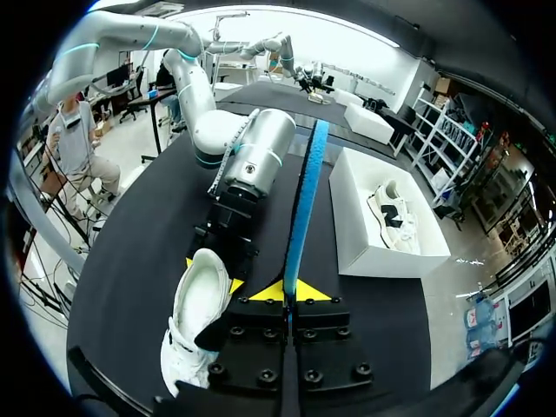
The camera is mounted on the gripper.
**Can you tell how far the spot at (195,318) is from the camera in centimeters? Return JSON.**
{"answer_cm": 24.8}

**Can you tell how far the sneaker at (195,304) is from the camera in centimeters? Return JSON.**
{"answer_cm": 26.7}

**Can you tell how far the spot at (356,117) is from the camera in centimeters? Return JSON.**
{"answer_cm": 111.5}

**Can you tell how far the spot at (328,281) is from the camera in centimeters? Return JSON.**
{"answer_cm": 39.7}

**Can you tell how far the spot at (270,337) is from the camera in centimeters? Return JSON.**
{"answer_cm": 6.5}

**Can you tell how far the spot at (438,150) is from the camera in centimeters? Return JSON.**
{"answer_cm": 258.4}

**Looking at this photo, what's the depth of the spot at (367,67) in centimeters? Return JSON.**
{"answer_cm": 290.2}

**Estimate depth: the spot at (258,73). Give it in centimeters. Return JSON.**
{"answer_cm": 311.7}

